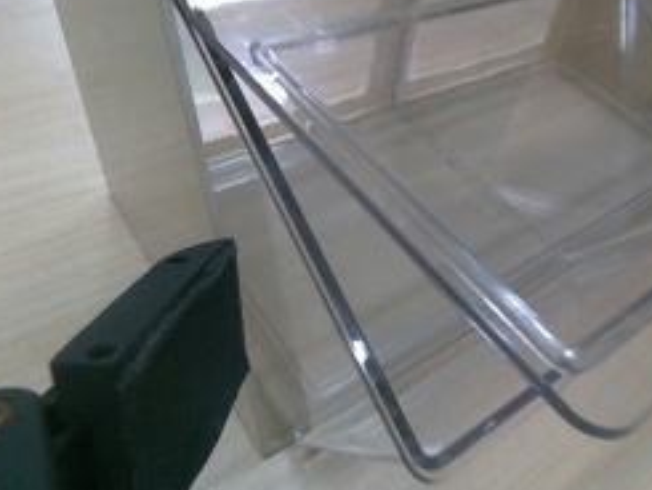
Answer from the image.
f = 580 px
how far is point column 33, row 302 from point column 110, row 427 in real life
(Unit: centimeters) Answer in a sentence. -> In the real scene, point column 110, row 427 and point column 33, row 302 are separated by 15.1 centimeters, point to point.
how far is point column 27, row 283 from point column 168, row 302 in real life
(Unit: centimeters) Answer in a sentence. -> In the real scene, point column 168, row 302 and point column 27, row 283 are separated by 14.9 centimeters, point to point.
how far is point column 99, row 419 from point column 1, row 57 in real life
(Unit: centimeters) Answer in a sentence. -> In the real scene, point column 1, row 57 and point column 99, row 419 are separated by 27.5 centimeters, point to point.
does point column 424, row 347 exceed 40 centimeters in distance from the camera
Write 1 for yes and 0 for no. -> 0
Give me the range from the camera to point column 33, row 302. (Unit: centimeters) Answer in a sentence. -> Point column 33, row 302 is at a depth of 20.2 centimeters.
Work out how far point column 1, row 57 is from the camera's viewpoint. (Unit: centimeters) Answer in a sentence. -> The camera is separated from point column 1, row 57 by 28.9 centimeters.
